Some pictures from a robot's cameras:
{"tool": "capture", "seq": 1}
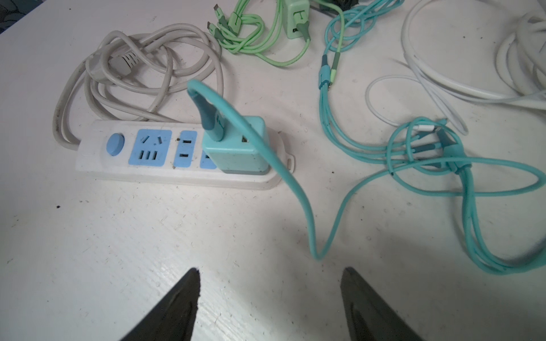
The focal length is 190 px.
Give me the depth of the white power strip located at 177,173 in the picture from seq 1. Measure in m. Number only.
0.166
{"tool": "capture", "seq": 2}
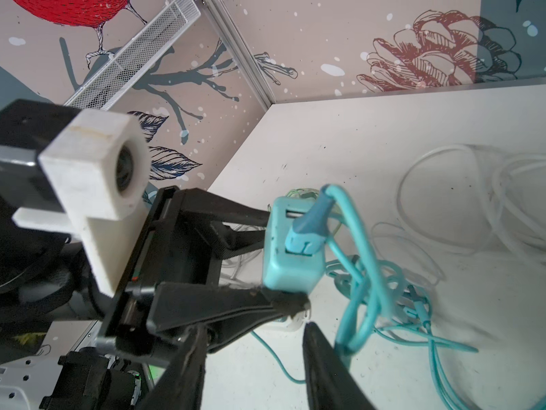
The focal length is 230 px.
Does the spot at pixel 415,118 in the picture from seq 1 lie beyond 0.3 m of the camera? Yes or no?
no
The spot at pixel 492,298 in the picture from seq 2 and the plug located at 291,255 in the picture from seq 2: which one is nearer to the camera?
plug located at 291,255 in the picture from seq 2
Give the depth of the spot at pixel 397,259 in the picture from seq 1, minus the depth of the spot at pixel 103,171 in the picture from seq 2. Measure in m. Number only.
0.088
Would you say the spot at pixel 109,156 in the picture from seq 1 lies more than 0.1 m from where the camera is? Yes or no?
yes
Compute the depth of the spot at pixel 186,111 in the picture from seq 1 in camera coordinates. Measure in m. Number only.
0.220
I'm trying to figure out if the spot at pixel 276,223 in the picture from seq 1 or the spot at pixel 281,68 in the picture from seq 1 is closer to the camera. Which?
spot at pixel 276,223 in the picture from seq 1
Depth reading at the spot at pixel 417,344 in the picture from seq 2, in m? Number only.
0.267
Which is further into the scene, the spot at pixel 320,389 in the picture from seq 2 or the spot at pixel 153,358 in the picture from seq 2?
spot at pixel 153,358 in the picture from seq 2
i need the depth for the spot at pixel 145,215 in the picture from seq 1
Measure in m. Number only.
0.183
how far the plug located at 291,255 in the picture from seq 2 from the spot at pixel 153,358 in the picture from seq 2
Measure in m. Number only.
0.095
